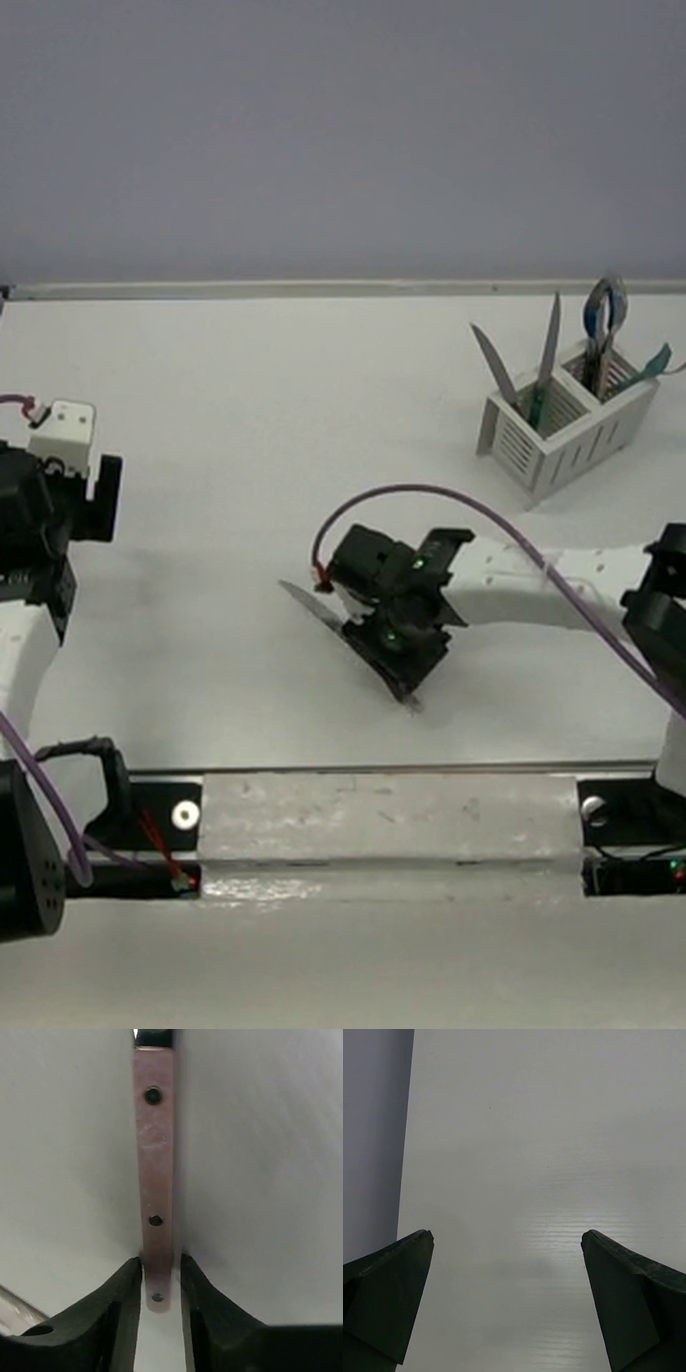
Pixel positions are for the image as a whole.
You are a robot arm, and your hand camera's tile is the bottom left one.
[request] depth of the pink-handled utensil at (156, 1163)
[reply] I'd estimate 11.1 cm.
